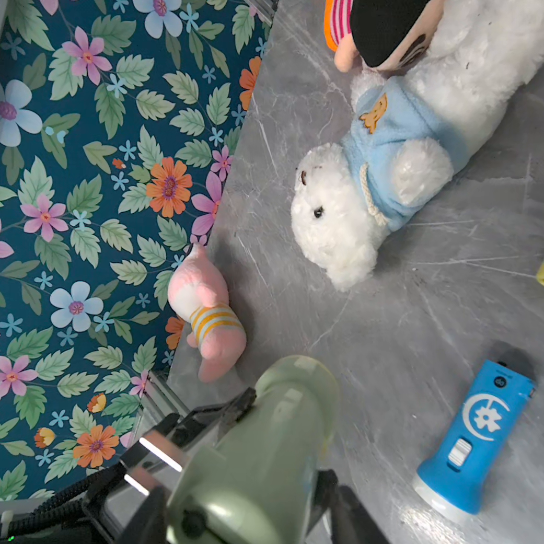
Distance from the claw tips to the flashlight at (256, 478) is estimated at 7 mm.
